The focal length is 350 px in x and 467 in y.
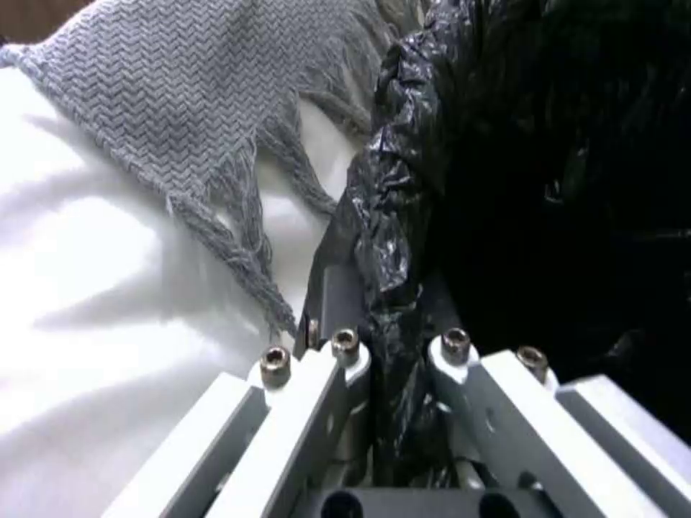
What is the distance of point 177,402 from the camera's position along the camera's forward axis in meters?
0.177

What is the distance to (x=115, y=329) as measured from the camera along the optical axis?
0.541 feet

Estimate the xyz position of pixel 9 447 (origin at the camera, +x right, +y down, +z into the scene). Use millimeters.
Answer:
(-129, 55, 133)

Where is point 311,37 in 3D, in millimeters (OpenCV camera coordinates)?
(-29, -137, 292)

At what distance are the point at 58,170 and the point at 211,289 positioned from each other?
0.273ft

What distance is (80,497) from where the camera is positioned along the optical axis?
0.472 feet

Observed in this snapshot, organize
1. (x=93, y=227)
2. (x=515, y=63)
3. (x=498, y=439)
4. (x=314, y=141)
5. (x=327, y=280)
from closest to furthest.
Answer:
1. (x=498, y=439)
2. (x=327, y=280)
3. (x=515, y=63)
4. (x=93, y=227)
5. (x=314, y=141)

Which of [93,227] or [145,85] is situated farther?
[145,85]

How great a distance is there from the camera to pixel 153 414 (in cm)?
16.8

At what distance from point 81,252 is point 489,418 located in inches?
7.14

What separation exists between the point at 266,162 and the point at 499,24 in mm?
162

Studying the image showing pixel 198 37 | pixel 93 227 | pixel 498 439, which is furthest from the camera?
pixel 198 37

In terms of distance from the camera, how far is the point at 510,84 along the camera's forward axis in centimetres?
14.7

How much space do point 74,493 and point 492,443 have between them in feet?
0.538

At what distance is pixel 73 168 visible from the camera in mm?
171

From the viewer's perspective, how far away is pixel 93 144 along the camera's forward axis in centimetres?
17.7

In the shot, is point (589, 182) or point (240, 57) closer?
point (589, 182)

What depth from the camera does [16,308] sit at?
0.146 metres

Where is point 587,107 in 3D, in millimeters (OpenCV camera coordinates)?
(112, -51, 161)

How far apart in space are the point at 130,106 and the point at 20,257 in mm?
76

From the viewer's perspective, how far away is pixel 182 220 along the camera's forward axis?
18.8 centimetres

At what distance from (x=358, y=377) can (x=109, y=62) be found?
196mm

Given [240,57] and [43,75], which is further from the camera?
[240,57]
